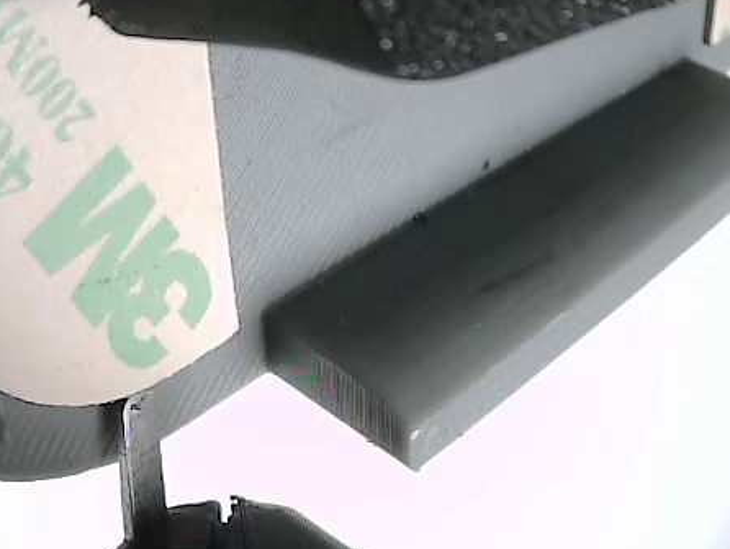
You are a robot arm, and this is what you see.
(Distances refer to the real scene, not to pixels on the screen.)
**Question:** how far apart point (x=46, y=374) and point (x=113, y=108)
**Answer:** 0.025 m.

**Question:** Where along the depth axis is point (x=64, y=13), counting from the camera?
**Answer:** 0.083 m.

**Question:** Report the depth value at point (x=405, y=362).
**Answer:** 0.114 m.

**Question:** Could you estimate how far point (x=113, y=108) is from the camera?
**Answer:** 0.091 m.

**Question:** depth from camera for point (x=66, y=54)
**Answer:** 0.085 m.

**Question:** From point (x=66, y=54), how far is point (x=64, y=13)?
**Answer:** 0.004 m.

